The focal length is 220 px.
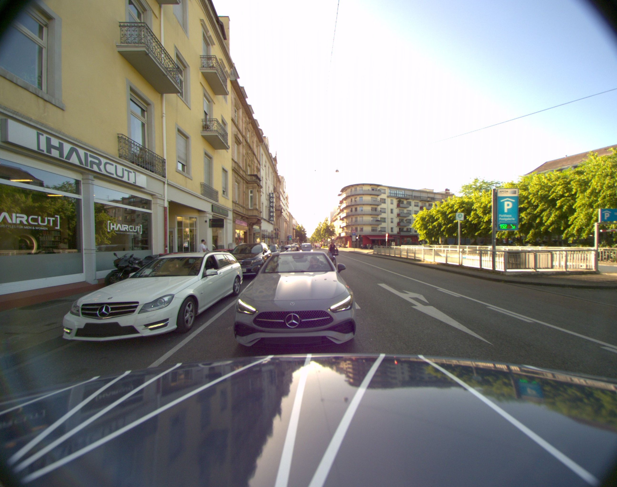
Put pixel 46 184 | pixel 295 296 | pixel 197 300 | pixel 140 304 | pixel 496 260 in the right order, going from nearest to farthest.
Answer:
pixel 295 296 < pixel 140 304 < pixel 197 300 < pixel 46 184 < pixel 496 260

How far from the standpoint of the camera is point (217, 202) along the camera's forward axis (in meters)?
15.6

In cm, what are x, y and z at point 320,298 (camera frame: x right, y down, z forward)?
(15, 79, 325)

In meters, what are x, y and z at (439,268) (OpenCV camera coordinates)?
(7.81, 1.38, 13.01)

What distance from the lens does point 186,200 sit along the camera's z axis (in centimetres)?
1194

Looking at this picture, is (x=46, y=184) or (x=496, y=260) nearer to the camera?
(x=46, y=184)

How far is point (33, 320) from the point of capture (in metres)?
4.67

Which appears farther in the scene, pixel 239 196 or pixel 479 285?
pixel 239 196

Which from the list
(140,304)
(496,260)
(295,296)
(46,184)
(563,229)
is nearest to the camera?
(295,296)

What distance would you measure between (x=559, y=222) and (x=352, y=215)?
4669cm

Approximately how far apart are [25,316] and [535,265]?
16.9 m

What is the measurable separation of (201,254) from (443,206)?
31642 millimetres

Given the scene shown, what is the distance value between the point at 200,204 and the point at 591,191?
84.7 feet

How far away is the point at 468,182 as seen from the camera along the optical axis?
4182 centimetres

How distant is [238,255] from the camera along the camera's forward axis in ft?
38.2

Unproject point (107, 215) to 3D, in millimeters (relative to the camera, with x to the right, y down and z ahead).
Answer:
(-10329, -1559, 11073)

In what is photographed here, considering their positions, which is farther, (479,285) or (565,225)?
(565,225)

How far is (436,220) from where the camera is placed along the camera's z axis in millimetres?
31171

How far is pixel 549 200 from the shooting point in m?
17.6

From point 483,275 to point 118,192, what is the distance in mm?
15917

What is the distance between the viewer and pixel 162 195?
32.6 ft

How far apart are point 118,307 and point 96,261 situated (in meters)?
5.50

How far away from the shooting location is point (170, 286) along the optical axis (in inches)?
168
